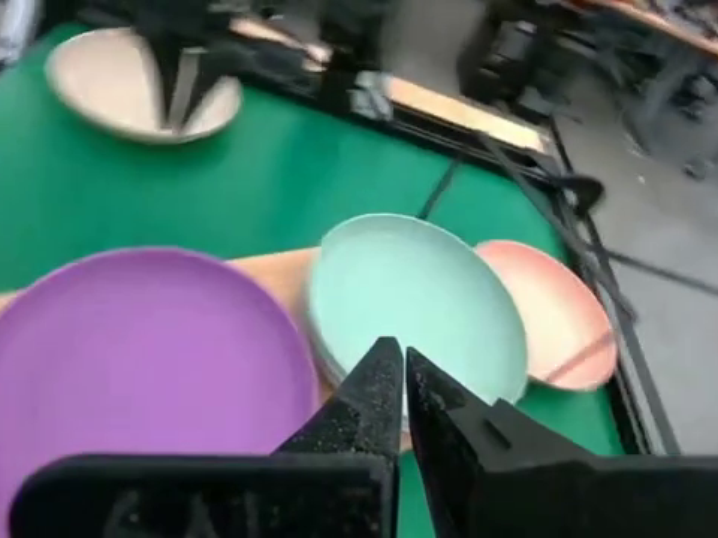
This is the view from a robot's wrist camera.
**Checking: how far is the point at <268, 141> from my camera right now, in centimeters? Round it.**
58 centimeters

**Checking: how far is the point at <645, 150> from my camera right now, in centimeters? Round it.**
338 centimeters

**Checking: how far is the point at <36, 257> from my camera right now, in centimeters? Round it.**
38 centimeters

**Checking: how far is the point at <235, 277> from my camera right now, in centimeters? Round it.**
33 centimeters

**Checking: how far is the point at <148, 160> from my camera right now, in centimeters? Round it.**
49 centimeters

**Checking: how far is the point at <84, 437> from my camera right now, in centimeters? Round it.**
28 centimeters

